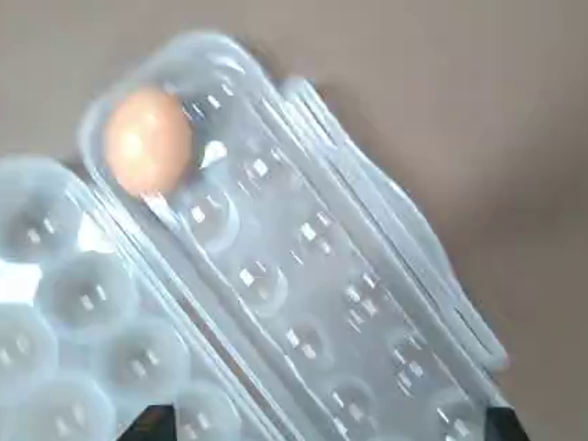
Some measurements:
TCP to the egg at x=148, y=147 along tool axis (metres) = 0.128
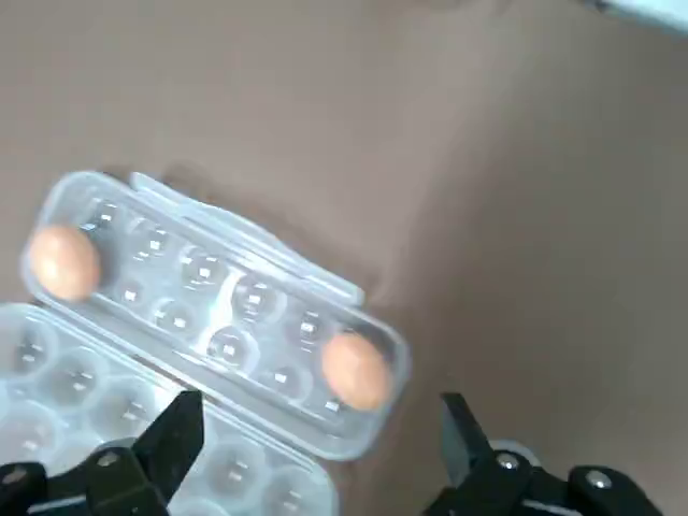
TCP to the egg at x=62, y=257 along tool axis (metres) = 0.149
